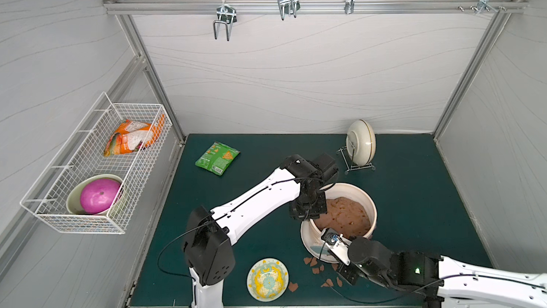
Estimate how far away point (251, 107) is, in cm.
115.0
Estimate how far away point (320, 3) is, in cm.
79.2
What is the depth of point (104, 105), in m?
0.759
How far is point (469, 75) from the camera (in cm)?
101.2
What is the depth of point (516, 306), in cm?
46.1
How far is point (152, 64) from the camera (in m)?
0.988
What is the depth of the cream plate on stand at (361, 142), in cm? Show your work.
Opposite edges: (361, 119), (361, 166)
Real span ≈ 17.7 cm
Apparent span = 166 − 119 = 47 px
Focal length ≈ 270 px
Distance = focal length × real span / apparent span = 270 × 17.7 / 47 = 101.7 cm
